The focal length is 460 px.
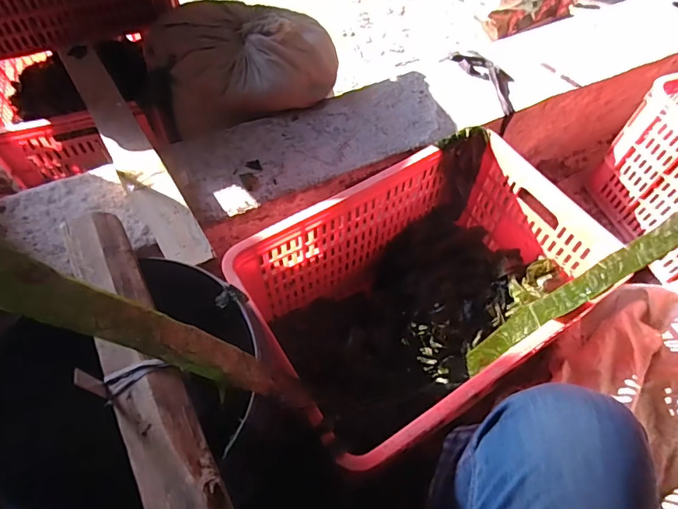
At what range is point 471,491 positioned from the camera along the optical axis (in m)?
0.432

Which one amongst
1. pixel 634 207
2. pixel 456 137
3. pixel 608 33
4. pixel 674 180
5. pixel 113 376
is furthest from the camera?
pixel 608 33

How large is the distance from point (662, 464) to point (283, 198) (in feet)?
2.455

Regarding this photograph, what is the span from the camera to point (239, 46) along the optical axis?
88.1 centimetres

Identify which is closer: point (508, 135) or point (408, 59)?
point (508, 135)

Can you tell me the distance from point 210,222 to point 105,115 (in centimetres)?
27.8

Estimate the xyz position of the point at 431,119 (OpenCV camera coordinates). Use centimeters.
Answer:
(17.8, -26.0, 89.5)

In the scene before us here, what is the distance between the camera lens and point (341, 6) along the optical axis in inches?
58.38

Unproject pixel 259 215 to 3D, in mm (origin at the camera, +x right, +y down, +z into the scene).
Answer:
(-133, -64, 775)

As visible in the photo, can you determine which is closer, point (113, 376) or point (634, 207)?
point (113, 376)

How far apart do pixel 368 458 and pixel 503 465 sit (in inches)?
6.04

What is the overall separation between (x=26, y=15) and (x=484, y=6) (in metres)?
1.085

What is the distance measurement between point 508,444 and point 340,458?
18.4 centimetres

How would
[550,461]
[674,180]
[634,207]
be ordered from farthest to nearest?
[634,207] → [674,180] → [550,461]

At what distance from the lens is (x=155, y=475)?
1.305 ft

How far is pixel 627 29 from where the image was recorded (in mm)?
1153

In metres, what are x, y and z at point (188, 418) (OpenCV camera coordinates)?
(-0.143, 0.155, 0.441)

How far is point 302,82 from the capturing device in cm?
88.3

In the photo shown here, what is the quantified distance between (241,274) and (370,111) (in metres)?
0.434

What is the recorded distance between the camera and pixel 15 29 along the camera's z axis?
2.938 ft

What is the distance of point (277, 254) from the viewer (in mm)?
701

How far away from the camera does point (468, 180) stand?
0.823 m

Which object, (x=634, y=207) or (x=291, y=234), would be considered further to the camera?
(x=634, y=207)
